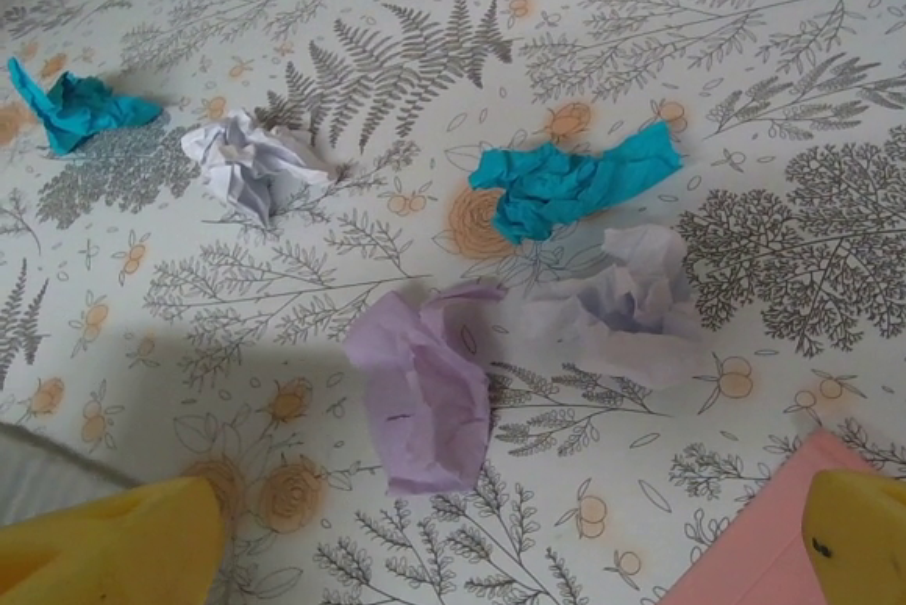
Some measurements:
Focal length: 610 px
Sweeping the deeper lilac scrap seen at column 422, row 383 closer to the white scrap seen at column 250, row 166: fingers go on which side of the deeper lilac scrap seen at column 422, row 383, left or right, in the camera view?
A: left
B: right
B
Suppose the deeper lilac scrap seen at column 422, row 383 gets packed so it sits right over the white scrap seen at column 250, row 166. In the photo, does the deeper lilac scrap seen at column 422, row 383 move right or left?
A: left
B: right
A
